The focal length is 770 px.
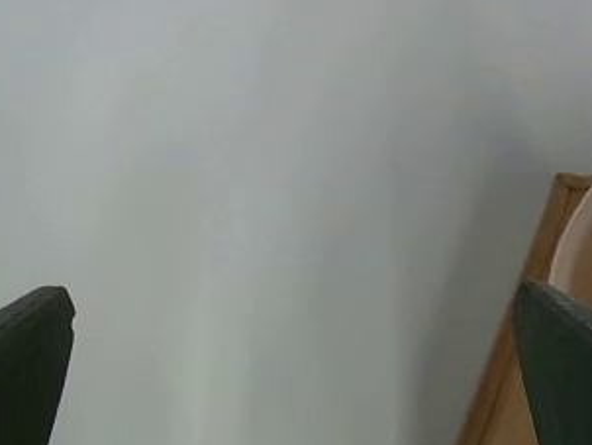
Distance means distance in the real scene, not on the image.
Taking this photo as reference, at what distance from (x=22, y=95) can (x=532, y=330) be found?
40.1cm

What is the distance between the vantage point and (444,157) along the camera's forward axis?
554mm

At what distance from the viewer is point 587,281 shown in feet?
1.262

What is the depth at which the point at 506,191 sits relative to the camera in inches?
22.13

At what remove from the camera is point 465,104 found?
58.1 centimetres

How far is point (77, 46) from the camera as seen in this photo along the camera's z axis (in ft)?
1.609

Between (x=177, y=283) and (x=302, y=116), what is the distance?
151 millimetres

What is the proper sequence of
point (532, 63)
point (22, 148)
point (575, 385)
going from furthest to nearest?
point (532, 63)
point (22, 148)
point (575, 385)

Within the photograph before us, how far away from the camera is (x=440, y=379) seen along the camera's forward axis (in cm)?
48.5

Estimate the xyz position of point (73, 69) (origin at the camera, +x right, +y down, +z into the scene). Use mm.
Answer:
(-141, -97, 484)

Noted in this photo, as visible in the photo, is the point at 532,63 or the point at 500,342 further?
the point at 532,63

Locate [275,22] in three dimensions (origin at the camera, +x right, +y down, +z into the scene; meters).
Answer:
(-0.015, -0.145, 0.551)

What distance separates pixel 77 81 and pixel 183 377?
0.197 metres

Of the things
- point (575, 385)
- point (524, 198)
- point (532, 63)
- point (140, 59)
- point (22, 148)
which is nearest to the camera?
point (575, 385)

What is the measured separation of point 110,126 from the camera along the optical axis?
477mm

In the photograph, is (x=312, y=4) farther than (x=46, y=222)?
Yes

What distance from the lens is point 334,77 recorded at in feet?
1.803

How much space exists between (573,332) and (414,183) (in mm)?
424

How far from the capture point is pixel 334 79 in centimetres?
54.9

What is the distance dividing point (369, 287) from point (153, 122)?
0.174 metres

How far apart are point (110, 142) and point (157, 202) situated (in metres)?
0.048

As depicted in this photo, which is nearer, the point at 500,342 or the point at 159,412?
the point at 159,412

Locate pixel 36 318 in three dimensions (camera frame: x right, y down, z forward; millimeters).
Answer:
(-44, 16, 131)
